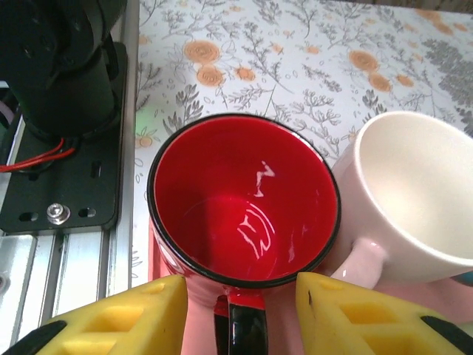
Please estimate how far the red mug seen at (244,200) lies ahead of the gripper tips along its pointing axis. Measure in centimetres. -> 10.3 centimetres
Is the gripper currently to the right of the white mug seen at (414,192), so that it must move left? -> No
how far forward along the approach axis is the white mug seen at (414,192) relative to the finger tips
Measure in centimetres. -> 7.1 centimetres
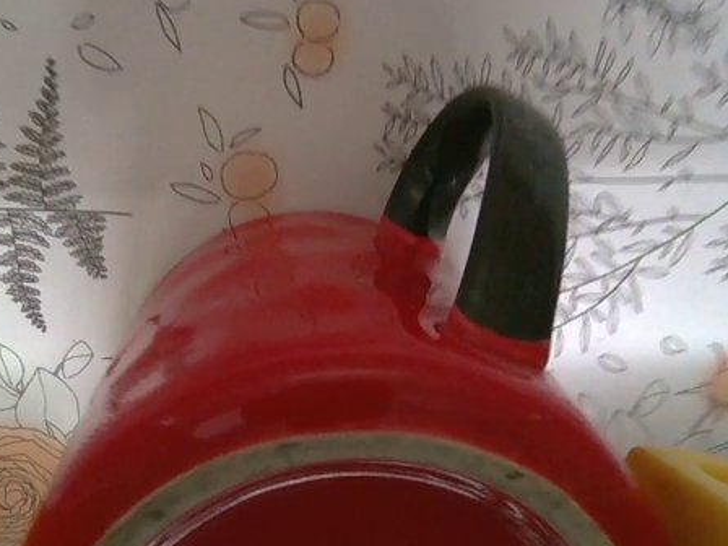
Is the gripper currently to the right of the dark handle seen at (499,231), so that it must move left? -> No
